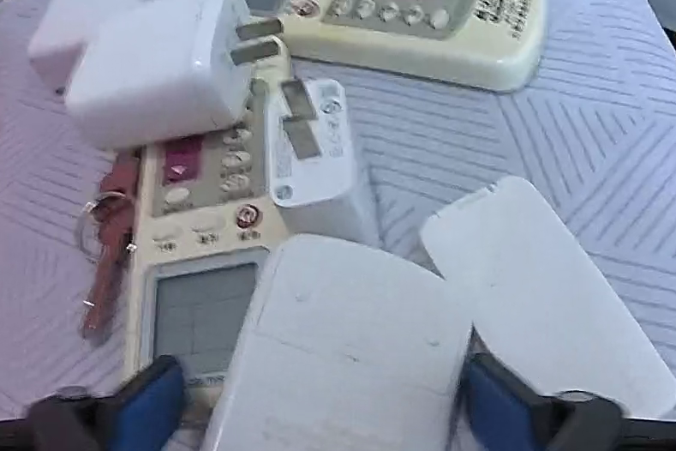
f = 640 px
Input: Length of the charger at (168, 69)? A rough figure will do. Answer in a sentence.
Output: The actual length of the charger at (168, 69) is close to 7 centimeters.
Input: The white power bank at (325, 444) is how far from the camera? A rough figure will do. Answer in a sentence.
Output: The white power bank at (325, 444) appears at a camera distance of 13 centimeters.
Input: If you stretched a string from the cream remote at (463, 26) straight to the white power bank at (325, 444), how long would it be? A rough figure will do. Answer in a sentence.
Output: A straight line from the cream remote at (463, 26) to the white power bank at (325, 444) would be 15 centimeters long.
